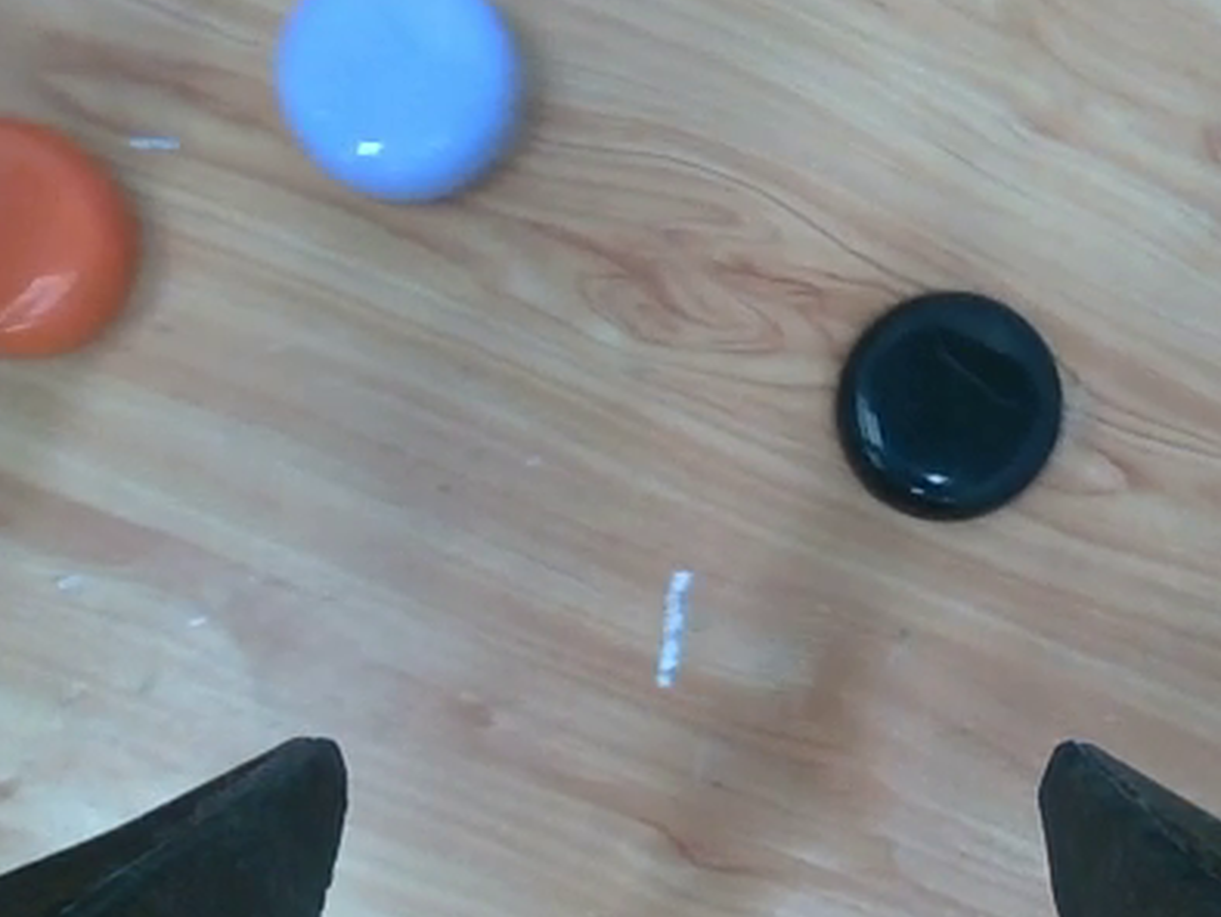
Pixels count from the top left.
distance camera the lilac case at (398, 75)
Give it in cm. About 24.5 centimeters.
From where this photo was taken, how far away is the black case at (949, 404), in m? Somewhere near 0.253 meters.
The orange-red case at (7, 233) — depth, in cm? Its depth is about 24.2 centimeters.
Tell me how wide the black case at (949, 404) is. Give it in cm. I'd estimate 4.8 centimeters.
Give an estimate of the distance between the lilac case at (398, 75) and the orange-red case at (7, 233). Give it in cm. Looks like 8.5 centimeters.
